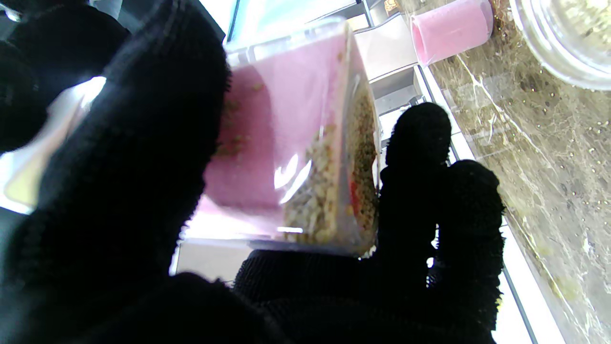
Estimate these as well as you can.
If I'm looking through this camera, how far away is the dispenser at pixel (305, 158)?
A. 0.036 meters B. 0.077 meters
B. 0.077 meters
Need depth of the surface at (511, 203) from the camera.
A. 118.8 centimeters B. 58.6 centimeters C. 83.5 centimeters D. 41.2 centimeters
D. 41.2 centimeters
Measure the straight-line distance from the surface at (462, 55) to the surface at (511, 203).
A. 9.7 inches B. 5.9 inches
A. 9.7 inches
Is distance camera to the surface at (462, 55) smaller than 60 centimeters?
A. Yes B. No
A. Yes
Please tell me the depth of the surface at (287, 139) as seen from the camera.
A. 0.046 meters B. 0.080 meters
B. 0.080 meters
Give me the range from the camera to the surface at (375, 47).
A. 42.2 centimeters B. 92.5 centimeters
B. 92.5 centimeters
